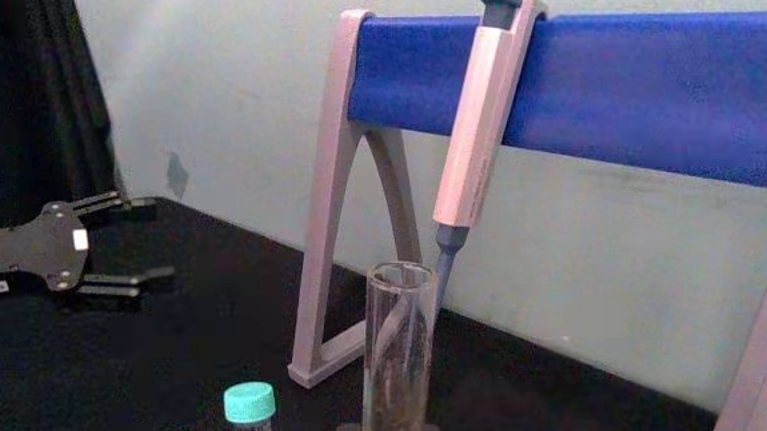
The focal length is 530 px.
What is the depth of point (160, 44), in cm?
72.1
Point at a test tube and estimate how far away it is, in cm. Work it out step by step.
Location: (396, 368)
Edges: (363, 403), (426, 405)
Apparent size = √((426 - 363)² + (405 - 403)²) = 63 px
Real size ≈ 1.6 cm
Distance from the camera = focal length × real size / apparent size = 530 × 1.6 / 63 = 13.5 cm
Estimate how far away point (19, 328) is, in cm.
51.3
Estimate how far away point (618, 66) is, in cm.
24.6
